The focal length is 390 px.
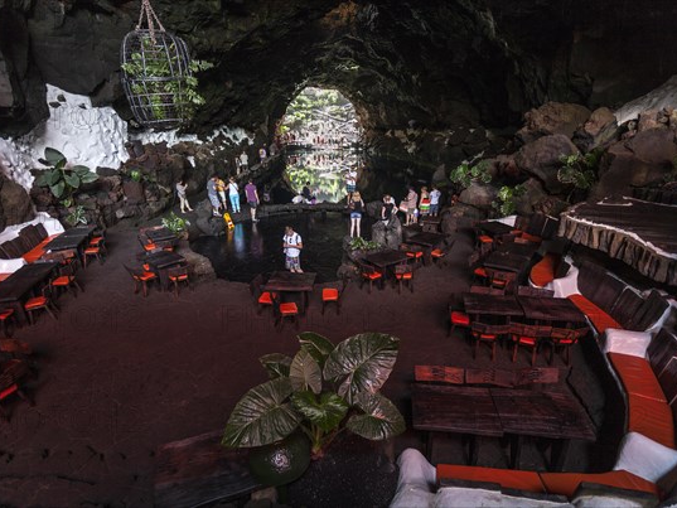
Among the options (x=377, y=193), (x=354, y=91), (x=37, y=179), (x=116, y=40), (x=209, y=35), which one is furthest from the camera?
(x=354, y=91)

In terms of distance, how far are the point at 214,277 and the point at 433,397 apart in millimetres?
6907

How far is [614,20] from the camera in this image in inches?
595

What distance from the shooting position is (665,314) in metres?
5.92

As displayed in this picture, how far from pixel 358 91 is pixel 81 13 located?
101 feet

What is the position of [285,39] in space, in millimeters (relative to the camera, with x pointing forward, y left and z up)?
(23702, 3192, 13014)

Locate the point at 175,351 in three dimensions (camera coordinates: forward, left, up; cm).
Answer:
(693, 286, -171)

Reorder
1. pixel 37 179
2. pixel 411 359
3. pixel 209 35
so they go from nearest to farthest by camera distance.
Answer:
pixel 411 359 → pixel 37 179 → pixel 209 35

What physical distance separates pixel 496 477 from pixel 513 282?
4.98 m

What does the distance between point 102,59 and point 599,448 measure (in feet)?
63.6

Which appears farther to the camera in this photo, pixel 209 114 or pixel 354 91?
pixel 354 91

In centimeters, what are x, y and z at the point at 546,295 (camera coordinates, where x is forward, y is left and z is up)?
(725, -392, -78)

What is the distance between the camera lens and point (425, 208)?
46.0ft

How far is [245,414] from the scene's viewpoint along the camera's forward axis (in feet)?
11.5

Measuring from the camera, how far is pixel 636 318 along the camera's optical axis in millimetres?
6324

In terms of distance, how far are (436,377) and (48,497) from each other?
4.56 m

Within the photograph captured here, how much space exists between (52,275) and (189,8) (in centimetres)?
1357

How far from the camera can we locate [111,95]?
1591 centimetres

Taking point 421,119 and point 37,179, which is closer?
point 37,179

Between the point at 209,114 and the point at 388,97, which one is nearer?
the point at 209,114

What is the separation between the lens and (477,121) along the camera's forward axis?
28701 mm

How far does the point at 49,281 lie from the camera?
29.2 ft

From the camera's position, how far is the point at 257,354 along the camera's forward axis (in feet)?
22.3
